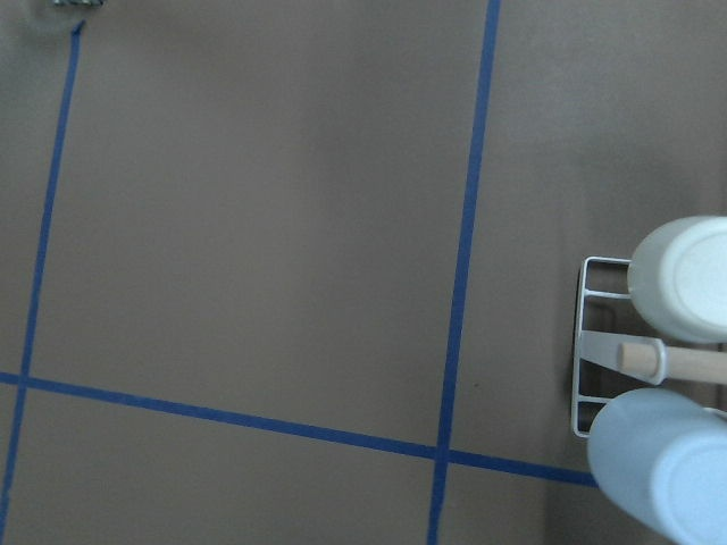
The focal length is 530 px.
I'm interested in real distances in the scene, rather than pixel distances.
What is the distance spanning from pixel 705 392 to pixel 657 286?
0.589 feet

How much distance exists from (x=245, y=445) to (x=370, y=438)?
4.24 inches

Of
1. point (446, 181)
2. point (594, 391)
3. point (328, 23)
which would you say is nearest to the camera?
point (594, 391)

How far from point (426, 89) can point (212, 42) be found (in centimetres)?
20.8

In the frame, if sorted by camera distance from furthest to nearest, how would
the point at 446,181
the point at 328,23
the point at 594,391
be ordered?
the point at 328,23 > the point at 446,181 > the point at 594,391

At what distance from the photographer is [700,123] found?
0.395m

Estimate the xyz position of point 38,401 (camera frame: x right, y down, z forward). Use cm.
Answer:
(-30.4, 12.2, 48.8)

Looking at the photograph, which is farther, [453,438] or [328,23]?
[328,23]

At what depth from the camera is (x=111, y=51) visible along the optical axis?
511 mm

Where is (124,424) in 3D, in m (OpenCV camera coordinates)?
(-0.214, 0.136, 0.467)

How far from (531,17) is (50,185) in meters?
0.465

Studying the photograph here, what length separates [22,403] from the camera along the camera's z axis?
19.33 inches

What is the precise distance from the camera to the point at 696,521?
230 mm

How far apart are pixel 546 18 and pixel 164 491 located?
51.0 cm

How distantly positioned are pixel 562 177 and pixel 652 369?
221mm

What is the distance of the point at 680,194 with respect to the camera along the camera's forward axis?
1.289 ft

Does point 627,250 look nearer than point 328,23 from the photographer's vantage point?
Yes

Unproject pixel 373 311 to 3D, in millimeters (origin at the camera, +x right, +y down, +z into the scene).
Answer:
(7, 34, 432)

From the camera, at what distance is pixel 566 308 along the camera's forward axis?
40.1 cm

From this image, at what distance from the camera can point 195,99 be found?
0.486 metres

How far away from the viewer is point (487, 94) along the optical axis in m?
0.430

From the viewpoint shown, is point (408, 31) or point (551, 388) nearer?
point (551, 388)

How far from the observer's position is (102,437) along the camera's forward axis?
18.49 inches
